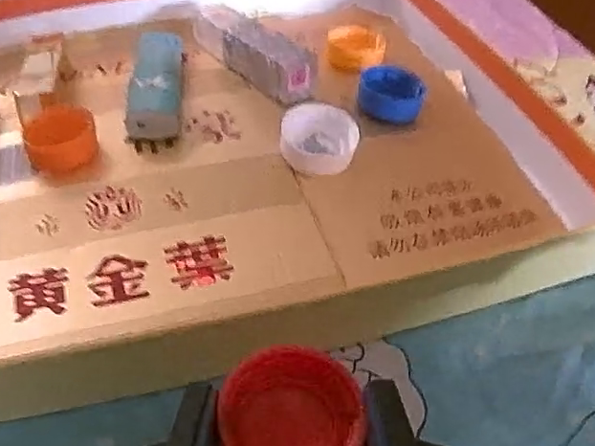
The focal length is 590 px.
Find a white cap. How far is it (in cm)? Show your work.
Pixel: (319, 139)
Edge pixels: (279, 138), (360, 138)
Size in pixels = 360 - 279 = 81 px
True size: about 3.3 cm
Distance from the camera = focal length * true size / size in pixels = 590 * 3.3 / 81 = 24.0 cm
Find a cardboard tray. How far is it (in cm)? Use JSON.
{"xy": [203, 354], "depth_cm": 15.6}
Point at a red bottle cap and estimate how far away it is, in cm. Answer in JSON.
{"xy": [289, 429], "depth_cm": 11.8}
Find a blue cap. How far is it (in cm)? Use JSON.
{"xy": [392, 92], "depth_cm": 26.6}
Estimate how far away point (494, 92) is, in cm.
26.6
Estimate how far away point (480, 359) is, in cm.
18.2
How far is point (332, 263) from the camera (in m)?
0.203
